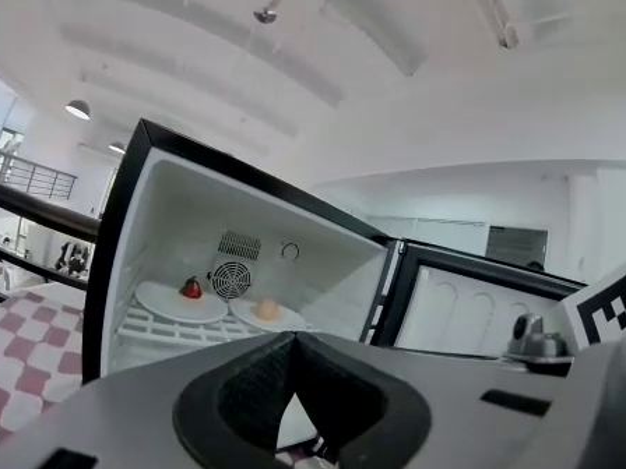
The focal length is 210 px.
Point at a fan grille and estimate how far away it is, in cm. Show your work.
Pixel: (231, 279)
Edges: (213, 283), (249, 276)
Apparent size = √((249 − 213)² + (283 − 276)²) = 37 px
Actual size ≈ 7.4 cm
Distance = focal length × actual size ÷ apparent size = 210 × 7.4 ÷ 37 = 42.0 cm
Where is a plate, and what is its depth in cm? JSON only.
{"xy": [162, 300], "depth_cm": 28.3}
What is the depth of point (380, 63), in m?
2.153
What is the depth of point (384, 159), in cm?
222.9
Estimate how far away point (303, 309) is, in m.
0.473
